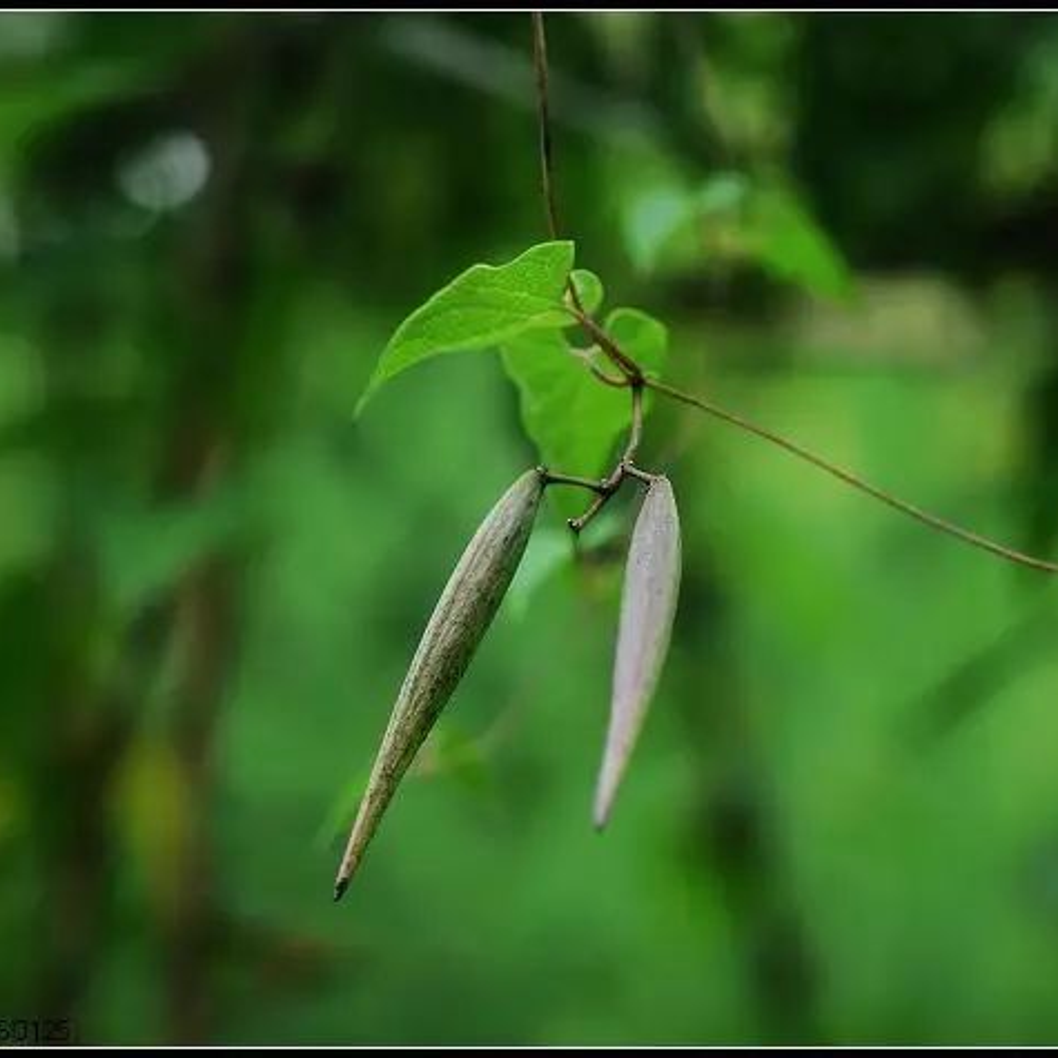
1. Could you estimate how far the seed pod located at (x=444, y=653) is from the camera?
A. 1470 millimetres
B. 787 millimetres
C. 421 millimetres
C
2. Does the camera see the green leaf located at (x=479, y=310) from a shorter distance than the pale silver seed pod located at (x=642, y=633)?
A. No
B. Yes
A
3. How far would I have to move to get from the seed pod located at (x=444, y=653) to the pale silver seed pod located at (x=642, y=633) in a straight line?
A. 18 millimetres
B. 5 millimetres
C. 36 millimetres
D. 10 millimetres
C
